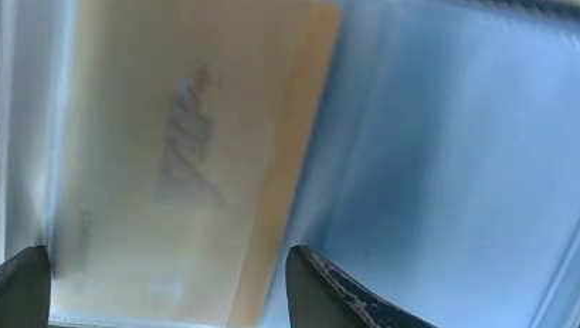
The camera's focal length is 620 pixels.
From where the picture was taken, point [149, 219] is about 147 mm away.
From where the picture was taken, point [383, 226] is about 150 mm away.
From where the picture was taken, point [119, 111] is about 135 mm away.
